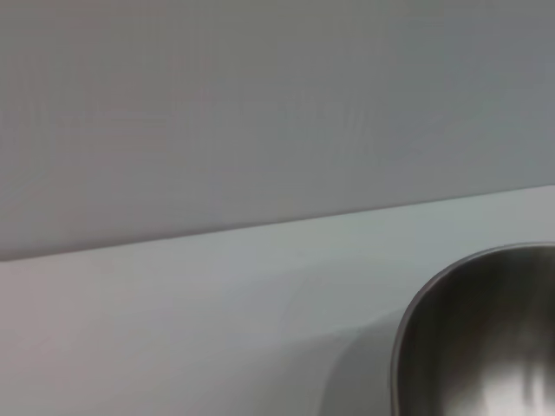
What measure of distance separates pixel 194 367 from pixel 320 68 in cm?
19.2

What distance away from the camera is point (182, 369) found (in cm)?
30.2

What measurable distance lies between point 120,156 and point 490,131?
0.270 m

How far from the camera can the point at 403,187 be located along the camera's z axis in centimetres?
42.2

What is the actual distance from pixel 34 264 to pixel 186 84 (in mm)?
166

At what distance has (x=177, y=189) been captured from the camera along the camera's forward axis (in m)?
0.362

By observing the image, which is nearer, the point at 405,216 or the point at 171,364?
the point at 171,364

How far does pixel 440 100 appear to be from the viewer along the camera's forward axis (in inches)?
14.48

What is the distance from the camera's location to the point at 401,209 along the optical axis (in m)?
0.432

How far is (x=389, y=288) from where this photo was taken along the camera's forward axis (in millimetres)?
362

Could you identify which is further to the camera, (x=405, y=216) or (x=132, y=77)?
(x=405, y=216)

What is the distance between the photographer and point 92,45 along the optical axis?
274 mm

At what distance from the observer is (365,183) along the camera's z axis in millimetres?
407

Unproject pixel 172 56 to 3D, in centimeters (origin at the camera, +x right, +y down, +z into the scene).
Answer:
(-5.4, -8.4, 29.0)

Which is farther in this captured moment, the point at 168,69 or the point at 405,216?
the point at 405,216

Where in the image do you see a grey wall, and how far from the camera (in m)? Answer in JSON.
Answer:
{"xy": [261, 113], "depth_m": 0.336}

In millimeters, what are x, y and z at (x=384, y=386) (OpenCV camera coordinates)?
(64, 100, 301)
